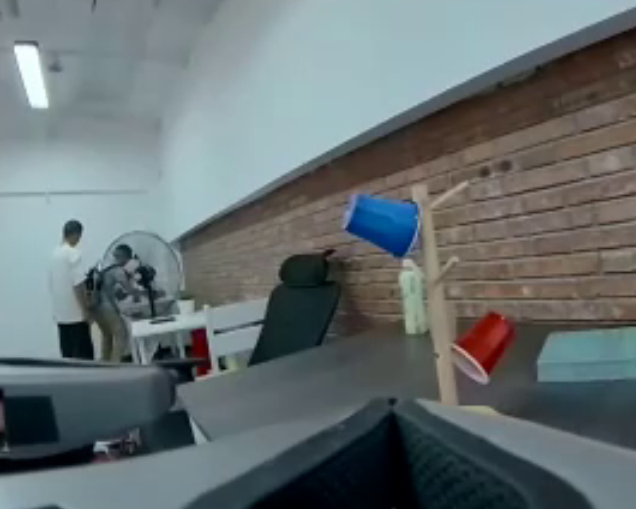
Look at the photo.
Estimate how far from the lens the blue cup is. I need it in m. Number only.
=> 0.40
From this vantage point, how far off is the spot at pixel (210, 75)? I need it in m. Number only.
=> 2.76
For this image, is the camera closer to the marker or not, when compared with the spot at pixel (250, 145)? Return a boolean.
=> Marker not found
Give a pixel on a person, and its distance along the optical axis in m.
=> (68, 282), 3.14 m
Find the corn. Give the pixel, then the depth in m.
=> Not found
